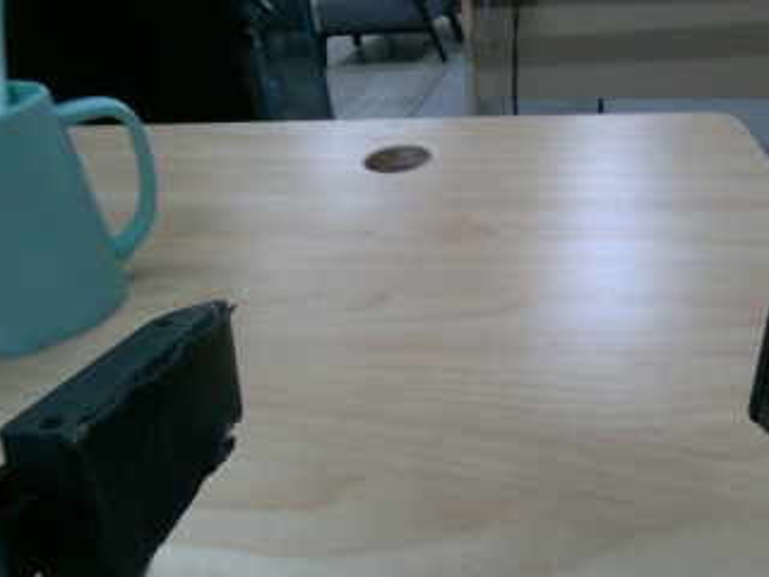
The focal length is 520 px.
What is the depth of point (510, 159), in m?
0.367
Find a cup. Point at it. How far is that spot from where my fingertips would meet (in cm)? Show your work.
Where the fingertips would meet: pixel (492, 318), depth ≈ 11.2 cm
Cup: pixel (32, 251), depth ≈ 22.0 cm
Ahead = object depth - fingertip depth = 22.0 - 11.2 = 10.8 cm
Right of the fingertips ≈ -18.6 cm
Down from the fingertips ≈ -2.2 cm
Straight-line distance = √(ahead² + right² + down²) = √(10.8² + (-18.6)² + (-2.2)²) = 21.6 cm
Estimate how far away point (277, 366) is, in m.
0.219
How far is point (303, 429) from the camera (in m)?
0.192
